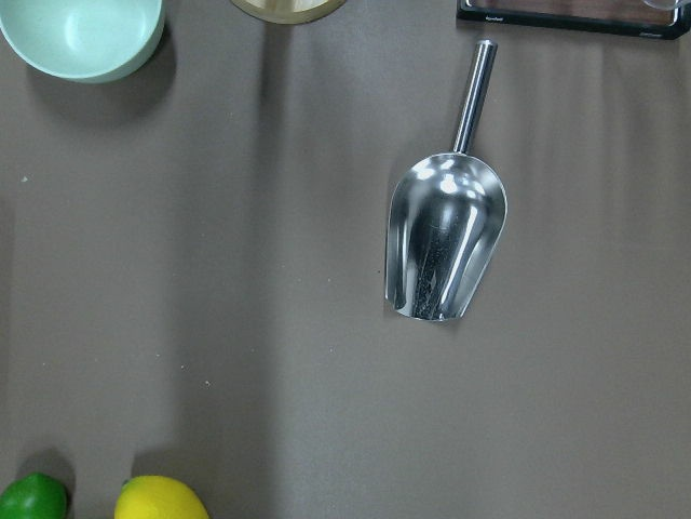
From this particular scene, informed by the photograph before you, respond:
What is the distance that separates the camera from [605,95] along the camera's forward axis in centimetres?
46.9

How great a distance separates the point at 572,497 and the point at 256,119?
452mm

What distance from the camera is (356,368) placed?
45.5 cm

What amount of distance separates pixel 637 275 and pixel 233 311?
1.230ft

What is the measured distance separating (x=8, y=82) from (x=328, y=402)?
413 mm

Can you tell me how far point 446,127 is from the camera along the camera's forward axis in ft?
1.522

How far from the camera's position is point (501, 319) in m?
0.460

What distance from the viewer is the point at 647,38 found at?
472 millimetres

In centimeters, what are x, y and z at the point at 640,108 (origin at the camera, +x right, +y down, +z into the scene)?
(27.7, -14.1, 47.0)

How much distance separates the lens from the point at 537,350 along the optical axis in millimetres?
460

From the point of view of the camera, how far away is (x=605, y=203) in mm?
466

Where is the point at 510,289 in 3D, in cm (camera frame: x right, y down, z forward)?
(15.1, 2.9, 46.1)

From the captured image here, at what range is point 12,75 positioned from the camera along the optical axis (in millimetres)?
454

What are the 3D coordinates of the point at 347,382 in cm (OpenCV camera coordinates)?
(0.0, 11.3, 45.4)

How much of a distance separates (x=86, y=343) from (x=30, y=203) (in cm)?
13.6

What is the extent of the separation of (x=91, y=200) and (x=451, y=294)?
33.6cm

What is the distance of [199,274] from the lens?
45.4cm

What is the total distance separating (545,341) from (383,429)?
17.0 cm
